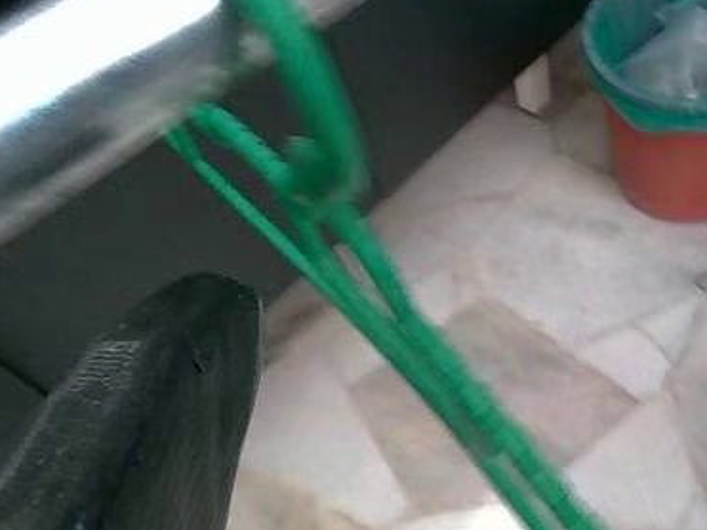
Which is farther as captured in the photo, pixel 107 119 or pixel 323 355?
pixel 323 355

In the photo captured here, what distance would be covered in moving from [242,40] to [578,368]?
0.894 meters

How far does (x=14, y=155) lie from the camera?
0.111 meters

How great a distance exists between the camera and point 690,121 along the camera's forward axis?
2.647 feet

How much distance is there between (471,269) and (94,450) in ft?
3.363

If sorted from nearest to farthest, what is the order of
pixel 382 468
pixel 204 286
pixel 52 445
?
pixel 52 445 → pixel 204 286 → pixel 382 468

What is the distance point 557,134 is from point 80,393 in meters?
1.171

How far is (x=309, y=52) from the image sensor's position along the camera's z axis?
107 millimetres

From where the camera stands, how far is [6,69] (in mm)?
109

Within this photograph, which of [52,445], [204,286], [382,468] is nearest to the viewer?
[52,445]

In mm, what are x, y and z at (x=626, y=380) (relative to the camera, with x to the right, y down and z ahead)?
(334, 142, 918)

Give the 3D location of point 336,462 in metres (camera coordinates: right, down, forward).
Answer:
(-0.018, 0.243, 0.971)

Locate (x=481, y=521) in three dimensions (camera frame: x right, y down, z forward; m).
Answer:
(0.147, 0.293, 0.879)

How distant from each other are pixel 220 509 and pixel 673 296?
971 mm

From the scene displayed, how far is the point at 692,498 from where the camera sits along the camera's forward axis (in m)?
0.823

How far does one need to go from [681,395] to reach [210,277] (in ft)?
2.952

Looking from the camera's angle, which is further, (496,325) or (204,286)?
(496,325)

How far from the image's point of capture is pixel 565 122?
3.868 ft

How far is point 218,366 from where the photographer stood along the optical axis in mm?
85

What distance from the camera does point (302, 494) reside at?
3.150ft

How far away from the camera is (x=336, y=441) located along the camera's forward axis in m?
0.985
